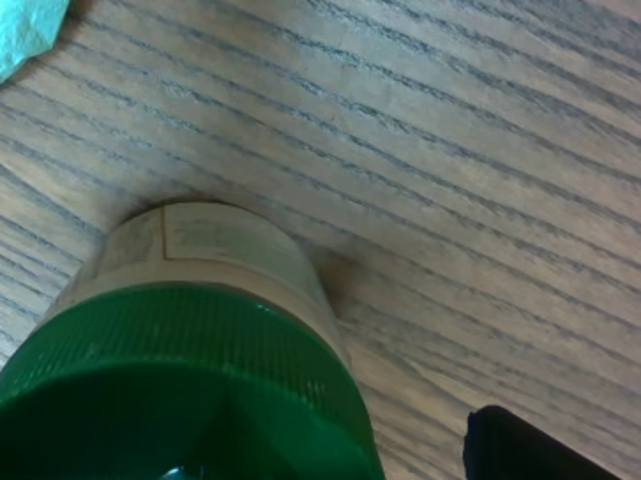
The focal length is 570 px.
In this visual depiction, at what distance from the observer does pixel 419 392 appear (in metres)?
0.172

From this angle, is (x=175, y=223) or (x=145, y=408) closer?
(x=145, y=408)

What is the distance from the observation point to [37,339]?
78mm

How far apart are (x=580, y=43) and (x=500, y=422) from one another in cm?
10.3

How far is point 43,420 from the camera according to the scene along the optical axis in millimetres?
63

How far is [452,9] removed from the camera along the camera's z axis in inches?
5.63

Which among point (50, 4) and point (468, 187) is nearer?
point (50, 4)

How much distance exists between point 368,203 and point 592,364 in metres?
0.082

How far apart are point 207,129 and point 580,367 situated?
0.125 meters

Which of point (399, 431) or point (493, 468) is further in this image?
point (399, 431)

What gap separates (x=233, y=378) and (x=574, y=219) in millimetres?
126

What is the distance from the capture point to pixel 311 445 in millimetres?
70

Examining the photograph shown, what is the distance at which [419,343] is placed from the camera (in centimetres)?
16.8

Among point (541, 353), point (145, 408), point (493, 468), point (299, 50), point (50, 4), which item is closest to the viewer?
point (145, 408)

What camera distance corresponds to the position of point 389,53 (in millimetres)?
144

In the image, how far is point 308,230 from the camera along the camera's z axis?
154 millimetres

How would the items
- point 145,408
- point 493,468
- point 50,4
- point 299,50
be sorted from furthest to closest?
point 299,50
point 50,4
point 493,468
point 145,408

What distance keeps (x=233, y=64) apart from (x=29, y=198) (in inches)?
2.51

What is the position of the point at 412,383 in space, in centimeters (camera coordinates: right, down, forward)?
(2.6, 4.1, 17.1)

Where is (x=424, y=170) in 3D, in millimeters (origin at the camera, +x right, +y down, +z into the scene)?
(26, -18, 153)

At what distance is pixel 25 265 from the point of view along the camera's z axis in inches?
5.74

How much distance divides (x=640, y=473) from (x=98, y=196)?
180 millimetres

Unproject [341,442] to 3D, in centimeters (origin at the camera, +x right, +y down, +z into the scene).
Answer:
(0.2, 2.4, 7.1)
